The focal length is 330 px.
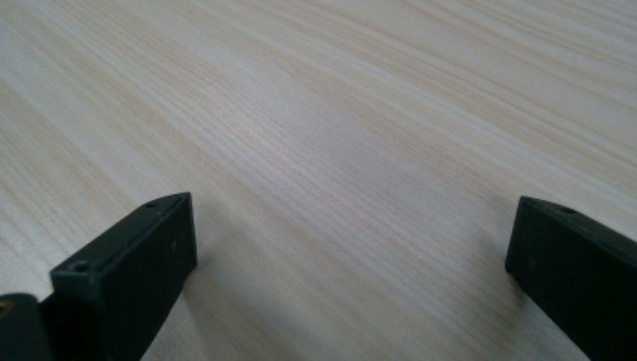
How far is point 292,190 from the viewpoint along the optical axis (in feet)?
0.35

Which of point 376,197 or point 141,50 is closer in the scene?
point 376,197

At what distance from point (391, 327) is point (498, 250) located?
0.04 metres

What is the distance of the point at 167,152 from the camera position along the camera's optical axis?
0.11 m

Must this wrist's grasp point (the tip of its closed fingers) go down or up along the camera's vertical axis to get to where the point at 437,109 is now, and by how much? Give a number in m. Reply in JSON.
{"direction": "up", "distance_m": 0.035}

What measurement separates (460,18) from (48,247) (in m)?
0.18

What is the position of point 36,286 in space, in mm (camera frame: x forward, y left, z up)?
(94, 81, -30)

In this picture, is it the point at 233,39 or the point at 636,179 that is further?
the point at 233,39

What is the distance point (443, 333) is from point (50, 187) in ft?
0.43

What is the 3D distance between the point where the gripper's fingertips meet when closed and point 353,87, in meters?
0.05

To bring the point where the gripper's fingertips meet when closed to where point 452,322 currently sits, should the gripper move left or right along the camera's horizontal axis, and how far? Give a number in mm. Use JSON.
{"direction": "right", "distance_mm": 28}

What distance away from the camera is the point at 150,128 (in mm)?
118

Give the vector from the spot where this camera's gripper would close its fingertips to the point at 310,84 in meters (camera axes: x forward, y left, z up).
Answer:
(0.015, 0.012, 0.046)

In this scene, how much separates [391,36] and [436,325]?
0.374 feet

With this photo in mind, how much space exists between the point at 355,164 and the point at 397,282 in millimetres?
40

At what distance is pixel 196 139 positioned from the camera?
0.381 ft

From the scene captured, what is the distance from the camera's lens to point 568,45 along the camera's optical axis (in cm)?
13.9

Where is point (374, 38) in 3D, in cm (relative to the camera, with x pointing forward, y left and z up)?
(14.0, -2.5, 6.1)

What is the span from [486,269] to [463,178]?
3.0 cm

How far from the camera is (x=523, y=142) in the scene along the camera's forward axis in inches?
4.57

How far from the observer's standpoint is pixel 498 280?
9.4 centimetres

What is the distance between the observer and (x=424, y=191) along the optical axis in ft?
0.35

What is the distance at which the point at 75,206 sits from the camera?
4.13 inches

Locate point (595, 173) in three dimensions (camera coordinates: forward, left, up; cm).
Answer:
(11.0, -9.5, 0.3)

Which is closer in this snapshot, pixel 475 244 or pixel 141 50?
pixel 475 244
